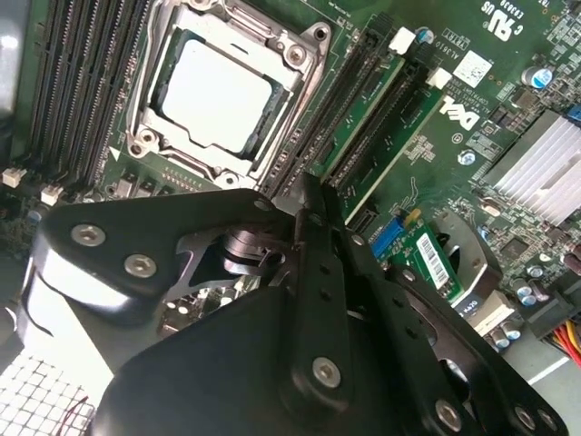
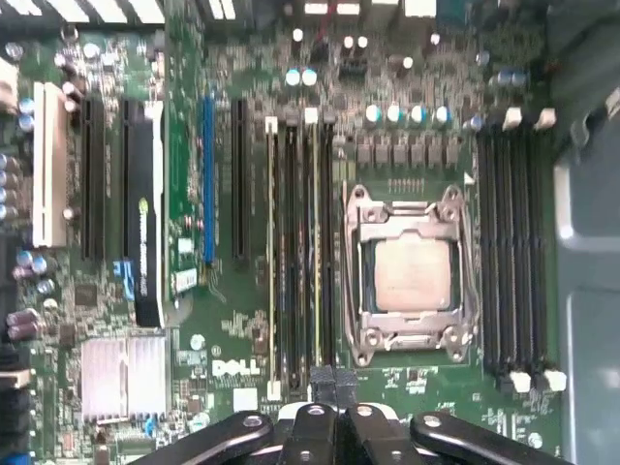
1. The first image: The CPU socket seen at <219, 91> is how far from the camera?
The z-distance from the camera to the CPU socket seen at <219, 91> is 6.5 in.
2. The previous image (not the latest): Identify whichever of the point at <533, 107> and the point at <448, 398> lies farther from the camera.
As for the point at <533, 107> and the point at <448, 398>, the farther away is the point at <533, 107>.
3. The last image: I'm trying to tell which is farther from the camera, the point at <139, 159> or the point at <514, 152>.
When the point at <139, 159> and the point at <514, 152> are compared by camera distance, the farther is the point at <514, 152>.
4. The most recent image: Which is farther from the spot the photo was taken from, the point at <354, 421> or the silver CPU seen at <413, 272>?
Comparing the silver CPU seen at <413, 272> and the point at <354, 421>, the more distant object is the silver CPU seen at <413, 272>.
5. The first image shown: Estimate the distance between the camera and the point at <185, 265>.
The distance from the camera to the point at <185, 265> is 3.9 in.
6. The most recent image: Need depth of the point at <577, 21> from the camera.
The z-distance from the camera to the point at <577, 21> is 8.1 in.
